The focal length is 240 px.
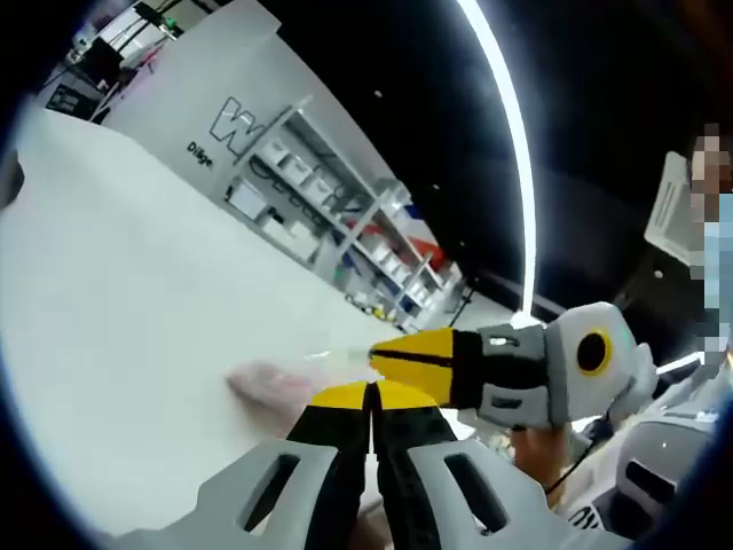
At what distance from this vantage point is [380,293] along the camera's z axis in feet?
13.767

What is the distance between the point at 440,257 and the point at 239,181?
4160 mm

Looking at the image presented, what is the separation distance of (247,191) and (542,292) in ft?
15.882

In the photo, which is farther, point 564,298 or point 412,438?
point 564,298

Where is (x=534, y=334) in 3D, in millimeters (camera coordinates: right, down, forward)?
(137, 49, 165)

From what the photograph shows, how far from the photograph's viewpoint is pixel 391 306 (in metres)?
4.046

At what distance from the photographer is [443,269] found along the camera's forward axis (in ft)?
16.875

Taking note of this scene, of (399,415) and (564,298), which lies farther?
(564,298)

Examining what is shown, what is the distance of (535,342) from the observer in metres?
0.160

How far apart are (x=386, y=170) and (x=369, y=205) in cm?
90.4

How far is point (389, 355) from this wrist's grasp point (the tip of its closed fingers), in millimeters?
48

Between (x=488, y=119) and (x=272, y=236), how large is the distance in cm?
261.6

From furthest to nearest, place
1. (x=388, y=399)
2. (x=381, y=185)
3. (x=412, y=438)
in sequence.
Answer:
(x=381, y=185) > (x=388, y=399) > (x=412, y=438)

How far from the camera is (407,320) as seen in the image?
4243 millimetres

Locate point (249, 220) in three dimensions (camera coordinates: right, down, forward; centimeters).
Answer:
(-128.5, -58.1, 231.5)

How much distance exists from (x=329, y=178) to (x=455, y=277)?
3463 millimetres

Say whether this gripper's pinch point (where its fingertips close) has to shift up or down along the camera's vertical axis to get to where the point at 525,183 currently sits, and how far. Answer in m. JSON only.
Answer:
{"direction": "up", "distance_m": 0.871}

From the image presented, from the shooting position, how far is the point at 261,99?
205.3 cm

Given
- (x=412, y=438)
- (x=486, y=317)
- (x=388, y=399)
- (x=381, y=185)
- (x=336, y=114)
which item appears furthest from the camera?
(x=486, y=317)

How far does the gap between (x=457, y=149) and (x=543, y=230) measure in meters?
1.521

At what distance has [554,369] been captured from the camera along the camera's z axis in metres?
0.133

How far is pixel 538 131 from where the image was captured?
149.7cm

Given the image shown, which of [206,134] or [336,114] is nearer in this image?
[206,134]

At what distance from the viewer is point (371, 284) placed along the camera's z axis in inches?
168.91

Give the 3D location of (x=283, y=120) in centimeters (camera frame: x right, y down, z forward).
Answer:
(-82.7, -147.2, 187.6)

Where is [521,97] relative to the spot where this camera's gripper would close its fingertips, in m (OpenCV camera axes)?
(1.273, -1.536, 1.198)

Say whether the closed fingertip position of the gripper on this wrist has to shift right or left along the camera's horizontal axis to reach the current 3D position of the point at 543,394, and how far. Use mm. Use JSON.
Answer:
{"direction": "right", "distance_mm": 133}
